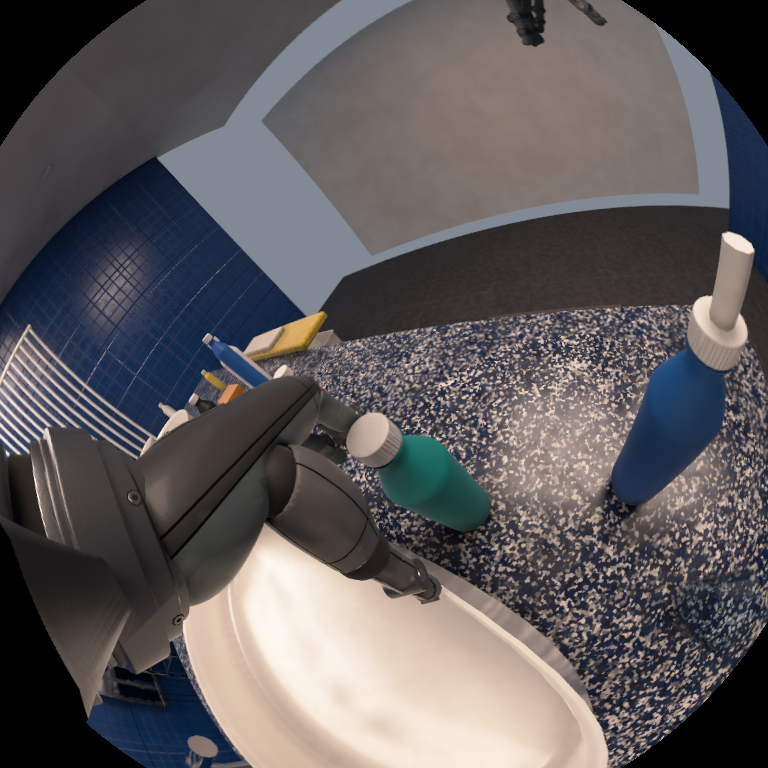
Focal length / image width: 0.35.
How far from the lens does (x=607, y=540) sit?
178 mm

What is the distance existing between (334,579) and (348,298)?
10.563 feet

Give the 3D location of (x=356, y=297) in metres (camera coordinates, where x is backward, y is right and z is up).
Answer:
(-3.098, -0.325, 1.023)

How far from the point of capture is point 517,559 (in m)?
0.225

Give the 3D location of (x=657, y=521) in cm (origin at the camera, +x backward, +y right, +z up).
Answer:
(-15.0, 28.1, -14.1)

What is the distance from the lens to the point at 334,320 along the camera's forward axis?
304.0 cm

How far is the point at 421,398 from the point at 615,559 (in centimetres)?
36.4

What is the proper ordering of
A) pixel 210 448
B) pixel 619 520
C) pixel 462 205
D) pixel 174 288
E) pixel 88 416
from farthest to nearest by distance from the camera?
pixel 462 205 → pixel 174 288 → pixel 88 416 → pixel 619 520 → pixel 210 448

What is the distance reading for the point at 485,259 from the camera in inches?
83.90

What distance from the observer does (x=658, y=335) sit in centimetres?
24.5

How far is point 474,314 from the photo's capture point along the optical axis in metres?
1.795

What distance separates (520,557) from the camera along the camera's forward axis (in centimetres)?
22.5

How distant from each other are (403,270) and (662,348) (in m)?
2.901

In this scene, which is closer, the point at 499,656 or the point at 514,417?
the point at 499,656

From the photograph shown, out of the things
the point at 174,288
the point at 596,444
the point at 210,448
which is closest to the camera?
the point at 210,448

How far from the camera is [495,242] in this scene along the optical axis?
2217 millimetres

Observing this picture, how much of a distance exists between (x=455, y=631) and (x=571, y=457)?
0.233 m

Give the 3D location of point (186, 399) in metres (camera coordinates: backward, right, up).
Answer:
(-1.727, -1.534, -0.120)

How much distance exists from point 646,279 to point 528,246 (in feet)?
3.542

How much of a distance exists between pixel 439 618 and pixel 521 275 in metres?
2.113

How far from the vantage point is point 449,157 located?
2164 mm

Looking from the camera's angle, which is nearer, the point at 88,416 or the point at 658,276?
the point at 658,276

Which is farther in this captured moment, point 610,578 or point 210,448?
point 610,578
